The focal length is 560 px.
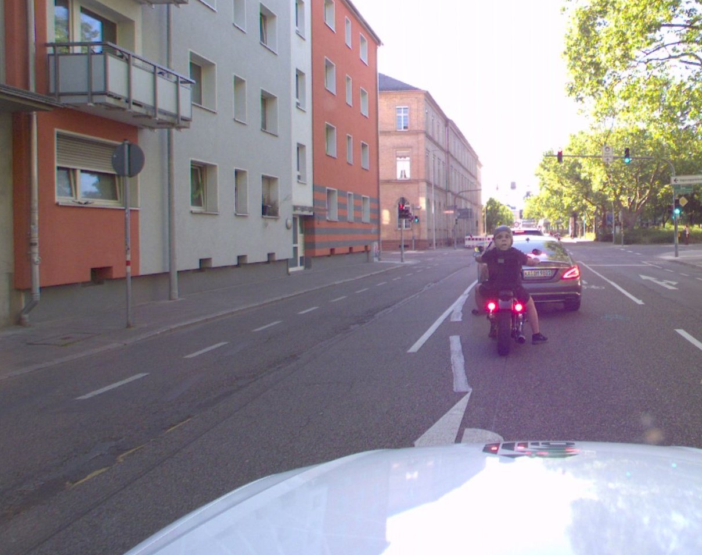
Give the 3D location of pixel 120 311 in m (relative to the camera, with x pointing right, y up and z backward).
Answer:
(-4.32, -0.60, -13.36)

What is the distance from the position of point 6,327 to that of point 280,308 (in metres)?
4.44

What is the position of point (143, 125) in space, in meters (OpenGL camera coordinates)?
(-4.19, 3.28, -13.79)

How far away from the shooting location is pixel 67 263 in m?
12.4

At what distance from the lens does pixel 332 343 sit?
8641 millimetres

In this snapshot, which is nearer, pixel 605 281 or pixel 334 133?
pixel 605 281

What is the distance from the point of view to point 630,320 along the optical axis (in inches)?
336

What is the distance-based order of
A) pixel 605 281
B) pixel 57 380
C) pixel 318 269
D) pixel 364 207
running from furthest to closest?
pixel 364 207 > pixel 318 269 > pixel 605 281 > pixel 57 380

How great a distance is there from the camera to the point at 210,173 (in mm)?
17051

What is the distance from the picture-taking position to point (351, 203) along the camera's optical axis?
1111 inches

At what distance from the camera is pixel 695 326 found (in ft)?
25.3

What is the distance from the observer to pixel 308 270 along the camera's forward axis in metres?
23.5

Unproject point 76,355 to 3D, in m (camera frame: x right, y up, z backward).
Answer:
(-3.56, -1.02, -9.47)

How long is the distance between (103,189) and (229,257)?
4.17 metres

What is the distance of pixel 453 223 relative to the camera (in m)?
62.9

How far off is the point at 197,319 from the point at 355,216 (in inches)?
673

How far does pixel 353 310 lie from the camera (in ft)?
39.9

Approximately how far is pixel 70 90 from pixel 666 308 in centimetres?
1154

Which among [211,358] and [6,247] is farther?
[6,247]

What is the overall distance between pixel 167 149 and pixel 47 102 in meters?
4.29

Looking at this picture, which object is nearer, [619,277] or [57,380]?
[57,380]

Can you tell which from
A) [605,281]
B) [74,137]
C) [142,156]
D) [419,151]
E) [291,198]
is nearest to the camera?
[142,156]

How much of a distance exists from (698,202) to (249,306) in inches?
2264
